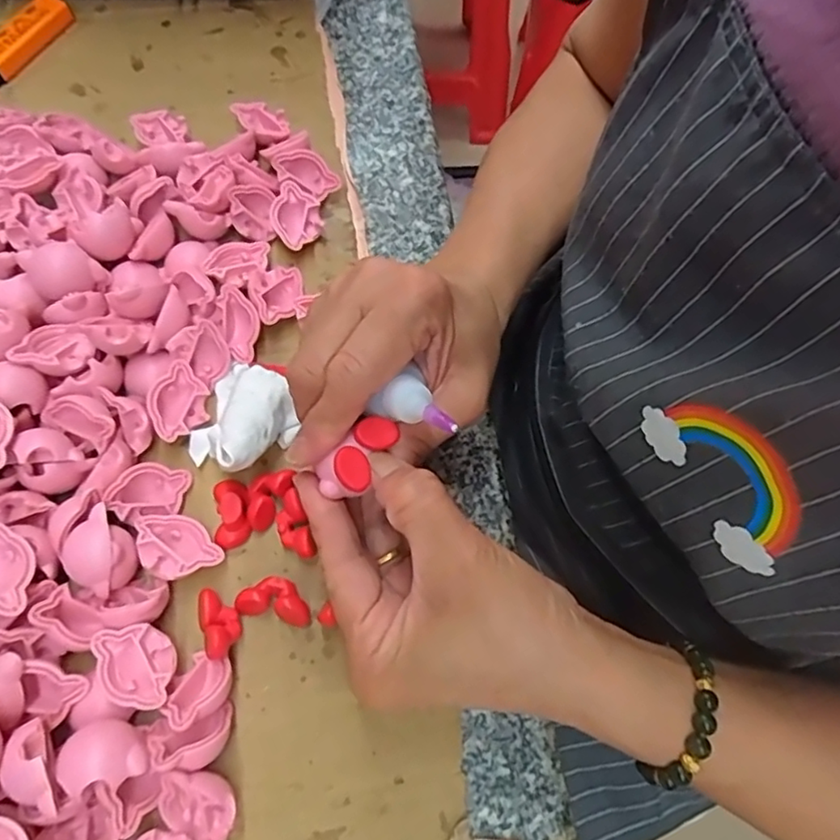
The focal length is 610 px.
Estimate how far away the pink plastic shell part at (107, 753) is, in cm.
22.0
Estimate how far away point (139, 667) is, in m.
0.234
